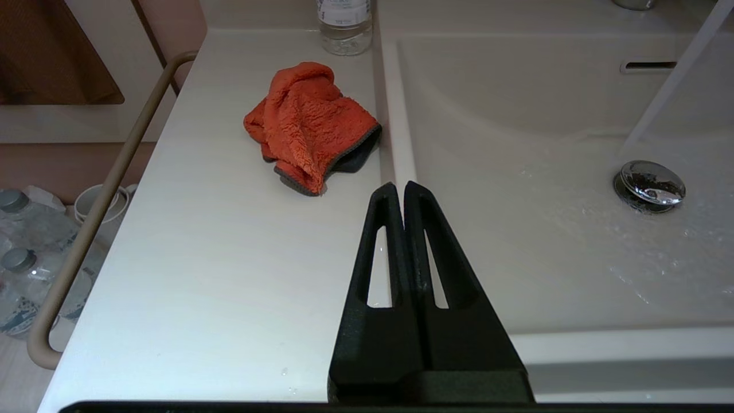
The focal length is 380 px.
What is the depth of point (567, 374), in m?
0.210
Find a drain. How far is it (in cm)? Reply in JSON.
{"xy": [648, 187], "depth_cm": 41.3}
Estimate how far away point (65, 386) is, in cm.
23.2
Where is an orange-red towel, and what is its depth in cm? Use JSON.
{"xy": [314, 131], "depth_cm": 32.5}
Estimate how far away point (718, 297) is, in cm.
33.7
